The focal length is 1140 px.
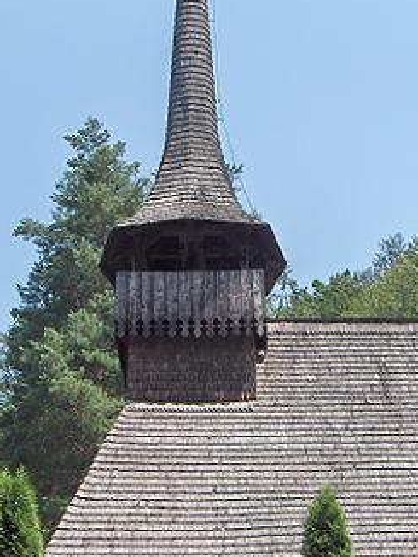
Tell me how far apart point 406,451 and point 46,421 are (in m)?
16.1

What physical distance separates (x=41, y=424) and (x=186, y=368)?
13.6 meters

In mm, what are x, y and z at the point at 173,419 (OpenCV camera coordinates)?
(-590, 2315, 18813)

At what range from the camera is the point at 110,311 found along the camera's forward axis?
114 ft

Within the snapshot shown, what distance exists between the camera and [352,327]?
21029 mm

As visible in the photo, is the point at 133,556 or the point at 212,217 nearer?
the point at 133,556

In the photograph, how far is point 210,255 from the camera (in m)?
21.1

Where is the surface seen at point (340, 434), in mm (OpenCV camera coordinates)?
(2135, 2540, 18459)

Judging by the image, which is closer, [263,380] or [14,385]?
[263,380]

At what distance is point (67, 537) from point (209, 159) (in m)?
8.48

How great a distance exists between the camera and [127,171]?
1518 inches

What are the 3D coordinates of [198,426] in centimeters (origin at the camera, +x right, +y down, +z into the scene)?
(-17, 241, 1866)

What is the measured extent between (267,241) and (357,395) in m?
3.32

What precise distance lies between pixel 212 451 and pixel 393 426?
121 inches

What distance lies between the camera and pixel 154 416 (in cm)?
1890

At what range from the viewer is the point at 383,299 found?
43245 mm

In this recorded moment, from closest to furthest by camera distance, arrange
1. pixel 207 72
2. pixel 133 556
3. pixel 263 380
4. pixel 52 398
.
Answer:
pixel 133 556 < pixel 263 380 < pixel 207 72 < pixel 52 398

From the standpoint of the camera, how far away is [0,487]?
14.1 m

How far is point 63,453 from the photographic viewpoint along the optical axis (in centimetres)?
3231

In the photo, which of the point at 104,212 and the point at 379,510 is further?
the point at 104,212

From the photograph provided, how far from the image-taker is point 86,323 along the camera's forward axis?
33.3 metres

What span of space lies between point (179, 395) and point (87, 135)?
21115 mm

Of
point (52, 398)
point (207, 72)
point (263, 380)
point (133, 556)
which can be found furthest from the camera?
point (52, 398)
